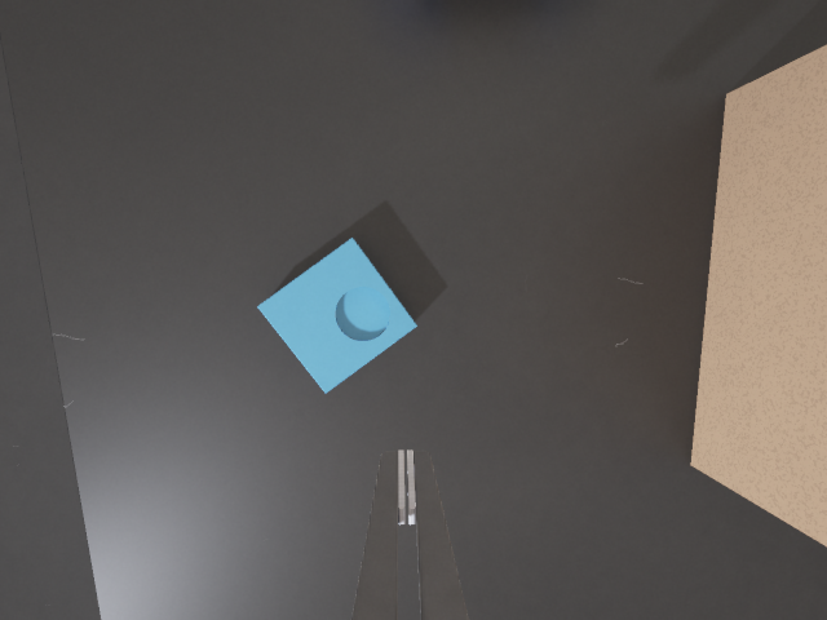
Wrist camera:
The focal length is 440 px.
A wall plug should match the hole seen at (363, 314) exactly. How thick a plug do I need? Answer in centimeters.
3.1 cm
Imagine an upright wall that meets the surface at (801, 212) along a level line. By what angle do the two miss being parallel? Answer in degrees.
0°
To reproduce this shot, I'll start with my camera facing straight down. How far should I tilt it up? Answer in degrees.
8°
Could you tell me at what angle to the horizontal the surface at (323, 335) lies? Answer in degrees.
0°
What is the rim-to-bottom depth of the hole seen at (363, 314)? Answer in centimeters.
0.4 cm
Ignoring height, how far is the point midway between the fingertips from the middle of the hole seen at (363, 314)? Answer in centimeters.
4.0 cm
